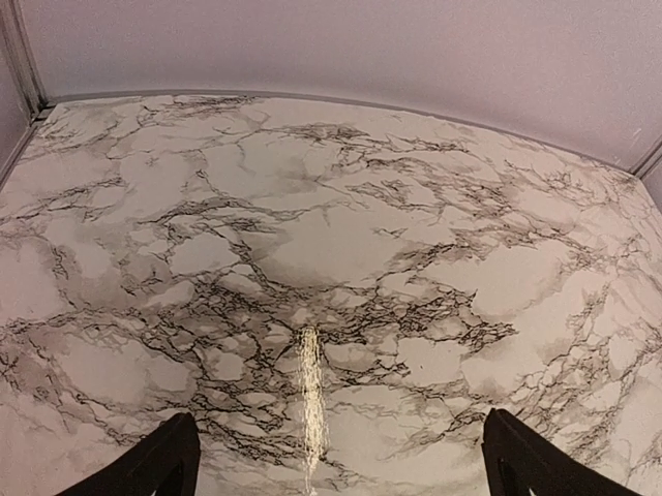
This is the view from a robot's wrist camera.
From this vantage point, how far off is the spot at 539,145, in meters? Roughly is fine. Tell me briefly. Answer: From the viewpoint of this photo, the spot at 539,145 is 0.50 m away.
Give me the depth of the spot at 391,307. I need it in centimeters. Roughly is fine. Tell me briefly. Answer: The camera is separated from the spot at 391,307 by 28 cm.
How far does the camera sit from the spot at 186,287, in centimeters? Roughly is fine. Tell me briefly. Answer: Looking through the camera, the spot at 186,287 is about 26 cm away.
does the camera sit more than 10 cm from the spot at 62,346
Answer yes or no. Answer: yes
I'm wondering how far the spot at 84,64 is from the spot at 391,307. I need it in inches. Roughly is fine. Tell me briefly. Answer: Measured point to point, the spot at 391,307 and the spot at 84,64 are 20 in apart.
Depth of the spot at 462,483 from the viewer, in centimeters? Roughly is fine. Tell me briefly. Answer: The spot at 462,483 lies at roughly 21 cm from the camera.
